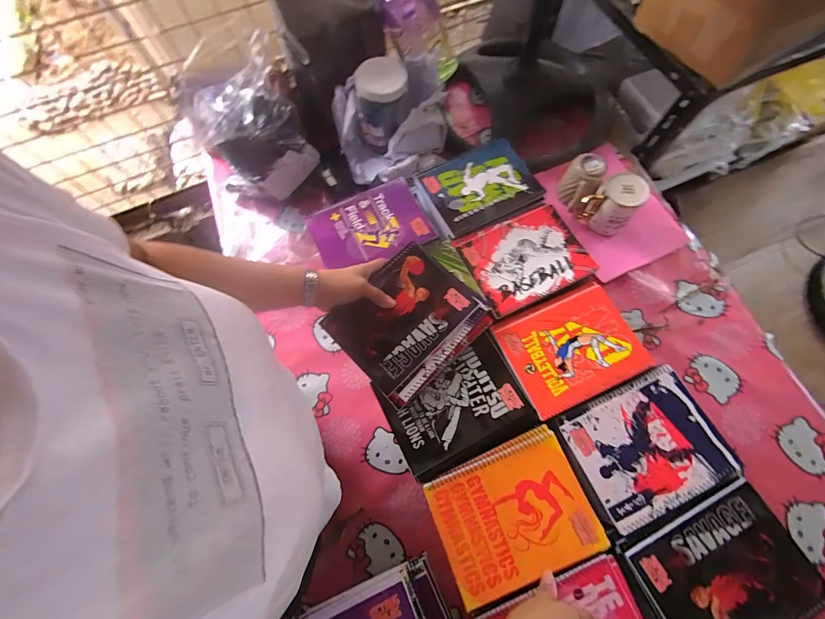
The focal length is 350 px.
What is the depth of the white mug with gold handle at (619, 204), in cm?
67.7
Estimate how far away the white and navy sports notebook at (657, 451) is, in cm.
49.5
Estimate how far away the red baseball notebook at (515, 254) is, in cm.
60.0
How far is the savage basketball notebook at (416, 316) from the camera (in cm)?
53.1
